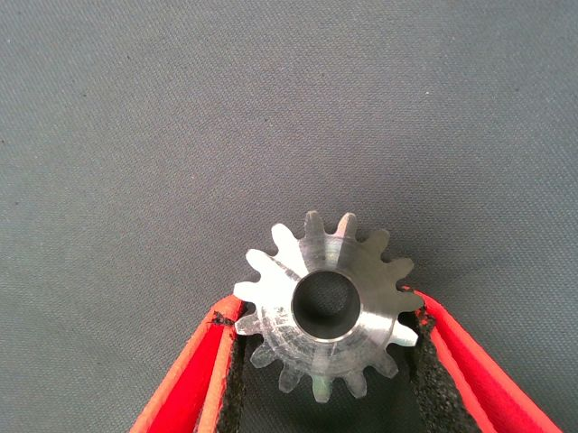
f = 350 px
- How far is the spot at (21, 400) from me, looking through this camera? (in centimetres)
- Roughly 10.1 centimetres from the viewpoint.
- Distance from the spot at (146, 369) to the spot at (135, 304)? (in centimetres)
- Roughly 1.9 centimetres.
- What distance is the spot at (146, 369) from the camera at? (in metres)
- It's 0.100 metres away.
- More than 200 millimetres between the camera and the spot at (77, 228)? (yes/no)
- No.
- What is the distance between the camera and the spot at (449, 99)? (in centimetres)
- Roughly 10.2 centimetres.
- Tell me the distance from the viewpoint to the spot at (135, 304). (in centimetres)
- 10.1 centimetres or so.
